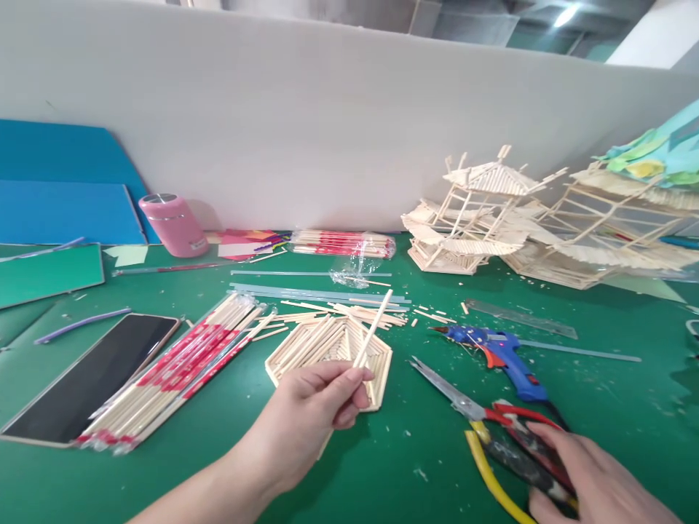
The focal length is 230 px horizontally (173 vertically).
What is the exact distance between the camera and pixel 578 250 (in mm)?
413

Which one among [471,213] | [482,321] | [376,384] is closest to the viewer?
[376,384]

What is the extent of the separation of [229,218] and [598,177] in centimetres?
67.7

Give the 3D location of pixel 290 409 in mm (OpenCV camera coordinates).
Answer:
(-41, 134, 155)

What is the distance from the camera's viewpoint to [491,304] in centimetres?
43.1

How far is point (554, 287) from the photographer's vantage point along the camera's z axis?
1.649 feet

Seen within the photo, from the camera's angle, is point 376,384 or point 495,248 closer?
point 376,384

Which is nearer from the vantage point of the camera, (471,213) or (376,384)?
(376,384)

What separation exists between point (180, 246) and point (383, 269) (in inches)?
15.18

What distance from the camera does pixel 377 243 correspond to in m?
0.504

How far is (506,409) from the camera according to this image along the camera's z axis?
0.270 m

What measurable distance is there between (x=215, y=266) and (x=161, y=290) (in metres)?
0.096

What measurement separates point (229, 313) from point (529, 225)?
571mm

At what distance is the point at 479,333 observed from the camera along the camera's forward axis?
13.35 inches

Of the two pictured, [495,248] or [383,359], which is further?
[495,248]

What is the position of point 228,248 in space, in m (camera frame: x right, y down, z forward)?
(-0.247, -0.035, 0.447)

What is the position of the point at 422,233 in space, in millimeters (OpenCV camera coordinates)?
(133, -71, 431)

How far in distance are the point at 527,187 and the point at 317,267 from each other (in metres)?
0.363

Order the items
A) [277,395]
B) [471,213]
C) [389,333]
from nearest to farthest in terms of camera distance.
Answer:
[277,395] → [389,333] → [471,213]

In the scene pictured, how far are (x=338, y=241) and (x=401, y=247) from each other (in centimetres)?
15.2

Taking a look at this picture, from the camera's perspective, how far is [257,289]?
0.373m

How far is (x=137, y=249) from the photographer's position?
420 mm

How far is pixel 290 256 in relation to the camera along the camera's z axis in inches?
17.85
